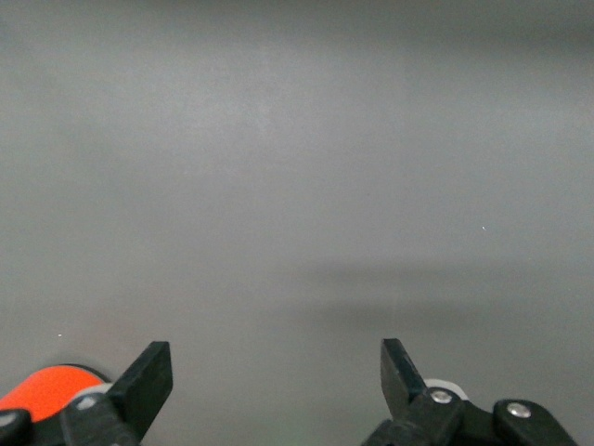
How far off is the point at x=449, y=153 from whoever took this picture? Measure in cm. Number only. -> 54.9
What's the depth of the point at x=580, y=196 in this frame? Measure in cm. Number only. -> 55.6
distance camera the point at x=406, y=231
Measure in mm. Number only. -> 568
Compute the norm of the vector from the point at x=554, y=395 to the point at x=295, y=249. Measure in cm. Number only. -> 50.6
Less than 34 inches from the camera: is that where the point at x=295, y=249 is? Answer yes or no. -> Yes
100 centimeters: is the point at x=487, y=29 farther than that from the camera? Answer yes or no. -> No
